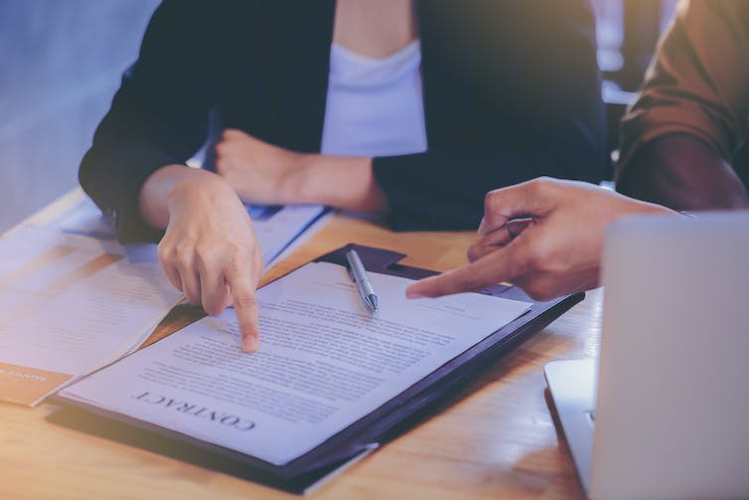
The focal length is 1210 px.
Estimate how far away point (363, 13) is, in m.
1.306
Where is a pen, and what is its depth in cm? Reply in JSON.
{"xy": [362, 280], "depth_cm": 93.0}
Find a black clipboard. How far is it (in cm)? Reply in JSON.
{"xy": [358, 430], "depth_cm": 75.5}
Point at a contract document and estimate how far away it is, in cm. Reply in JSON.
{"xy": [294, 361], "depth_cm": 82.3}
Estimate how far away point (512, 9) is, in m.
1.239
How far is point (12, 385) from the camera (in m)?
0.838
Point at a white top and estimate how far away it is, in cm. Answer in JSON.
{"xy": [374, 104], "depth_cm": 132.0}
